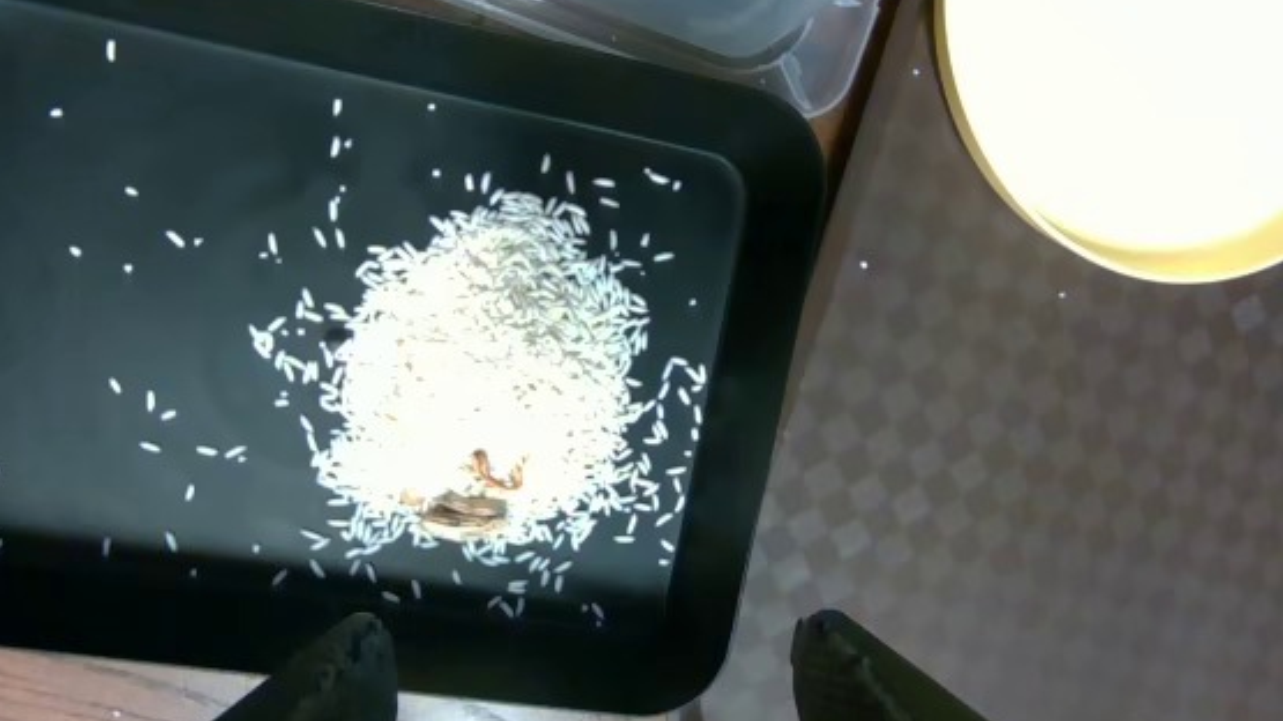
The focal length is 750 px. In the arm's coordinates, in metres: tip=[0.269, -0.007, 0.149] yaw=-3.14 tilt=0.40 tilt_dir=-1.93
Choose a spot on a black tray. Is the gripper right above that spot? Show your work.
Black tray: pixel (195, 123)
Going straight down, the gripper lands at: (517, 449)
Offset right in the picture: about -0.097 m
Offset up in the picture: about 0.100 m
Picture right, in the arm's axes = (cos(yaw), sin(yaw)) = (cos(-3.14), sin(-3.14)) = (-1.000, -0.002)
Picture up, in the arm's axes = (-sin(yaw), cos(yaw)) = (0.002, -1.000)
Move = offset right * picture right + offset up * picture up = -0.097 * (-1.000, -0.002) + 0.100 * (0.002, -1.000) = (0.097, -0.100) m
Goal = tip + move = (0.269, -0.007) + (0.097, -0.100) = (0.366, -0.107) m
Length of the move = sqrt(0.097^2 + (-0.100)^2) = 0.139 m
Lined up (within 0.02 m)? 0.139 >= 0.02, so no
